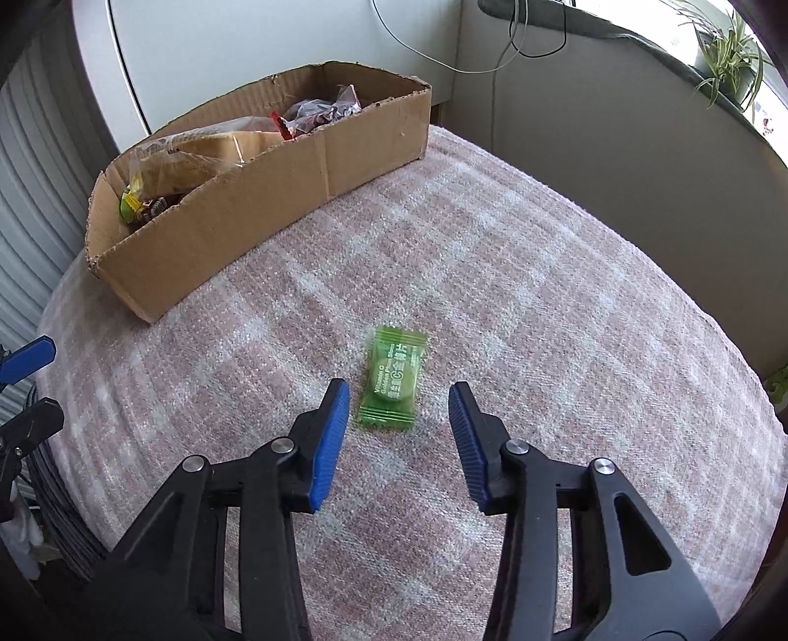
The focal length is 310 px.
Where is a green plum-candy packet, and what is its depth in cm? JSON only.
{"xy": [398, 350], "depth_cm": 14.2}
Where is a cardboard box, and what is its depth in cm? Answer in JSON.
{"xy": [154, 266], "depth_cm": 12.3}
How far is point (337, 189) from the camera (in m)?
0.19
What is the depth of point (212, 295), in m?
0.16
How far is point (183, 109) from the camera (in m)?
0.22
